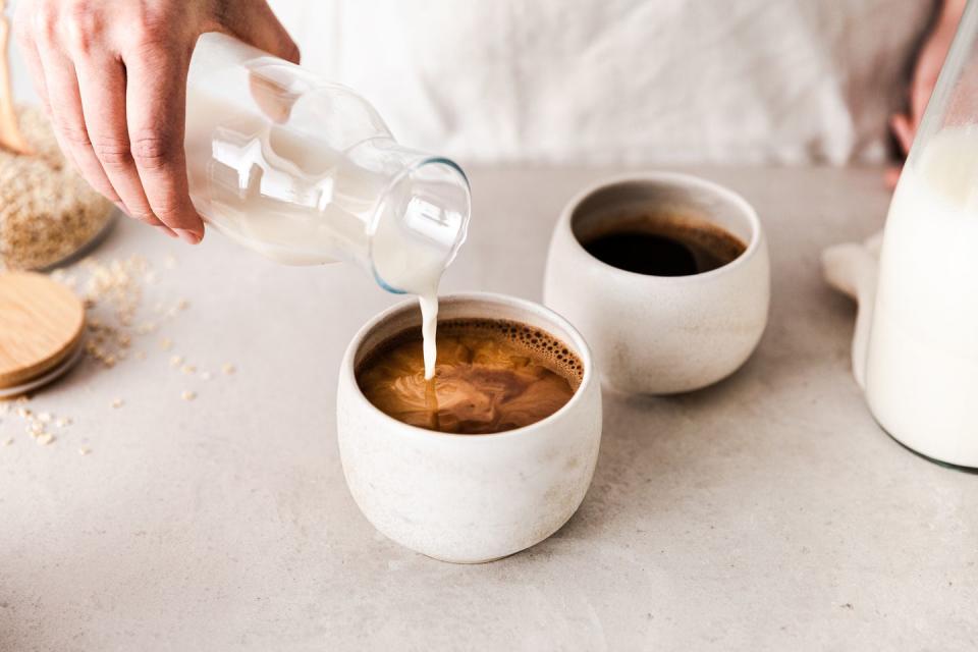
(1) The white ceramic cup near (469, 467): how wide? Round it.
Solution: 9 cm
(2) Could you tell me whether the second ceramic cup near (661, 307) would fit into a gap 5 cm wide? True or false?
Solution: false
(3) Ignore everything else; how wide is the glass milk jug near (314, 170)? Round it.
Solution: 6 cm
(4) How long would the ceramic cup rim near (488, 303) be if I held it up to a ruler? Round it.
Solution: 9 cm
